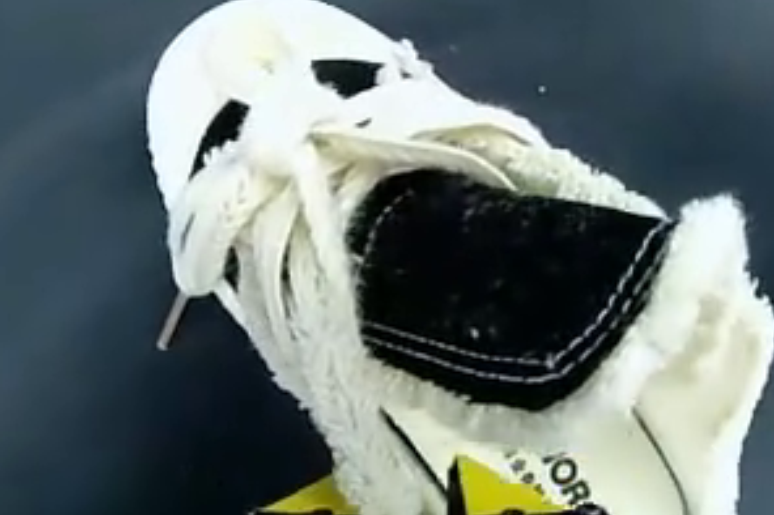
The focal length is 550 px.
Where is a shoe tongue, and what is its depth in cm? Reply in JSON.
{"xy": [500, 294], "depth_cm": 7.9}
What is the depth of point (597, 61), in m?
0.226
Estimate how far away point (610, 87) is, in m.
0.223
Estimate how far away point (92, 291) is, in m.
0.167
